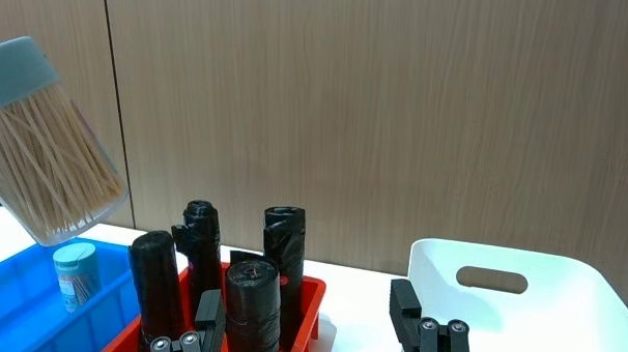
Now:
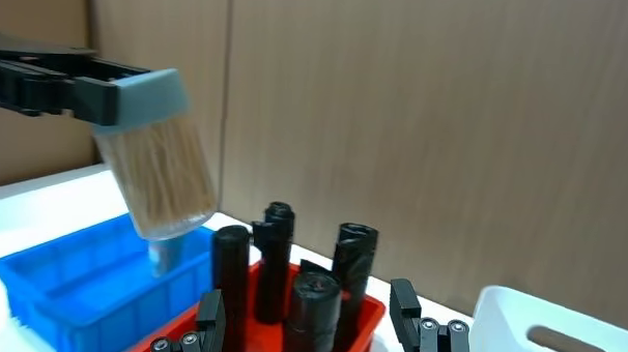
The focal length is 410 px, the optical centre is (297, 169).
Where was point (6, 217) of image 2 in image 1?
out of view
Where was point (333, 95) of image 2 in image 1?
[234, 84]
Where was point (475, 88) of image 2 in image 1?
[370, 56]
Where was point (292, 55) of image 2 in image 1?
[185, 48]
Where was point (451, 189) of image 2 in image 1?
[365, 158]
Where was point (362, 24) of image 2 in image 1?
[251, 7]
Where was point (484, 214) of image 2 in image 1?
[399, 176]
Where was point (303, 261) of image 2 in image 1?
[233, 252]
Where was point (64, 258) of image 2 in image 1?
out of view
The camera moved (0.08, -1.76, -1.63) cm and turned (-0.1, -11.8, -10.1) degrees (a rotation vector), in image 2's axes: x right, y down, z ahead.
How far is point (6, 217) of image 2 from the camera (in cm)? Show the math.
Same point in image 1: out of view, so can't triangulate
Estimated depth ≈ 70.0 cm
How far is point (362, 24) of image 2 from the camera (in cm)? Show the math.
Same point in image 1: (251, 7)
Lens distortion: small
Corrected for the turn = (251, 7) rotated by (0.1, 11.8, 10.1) degrees = (365, 7)
Shift in y = 7 - 24 = -17 px
Pixels from centre = 7 - 169 = -162 px
Depth = (focal length * move down - pixels from centre * move ahead) / shift = (410 * (-1.76) - (-162) * (-1.63)) / (-17) = (-721.6 - 264.06) / (-17) = -985.66 / (-17) = 58.0 cm
